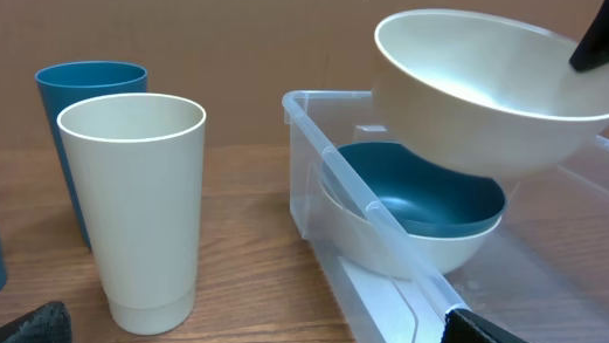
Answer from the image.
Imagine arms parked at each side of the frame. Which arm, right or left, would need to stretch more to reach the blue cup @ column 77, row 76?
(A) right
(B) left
A
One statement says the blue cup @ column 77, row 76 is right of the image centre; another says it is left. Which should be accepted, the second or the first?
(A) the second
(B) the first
A
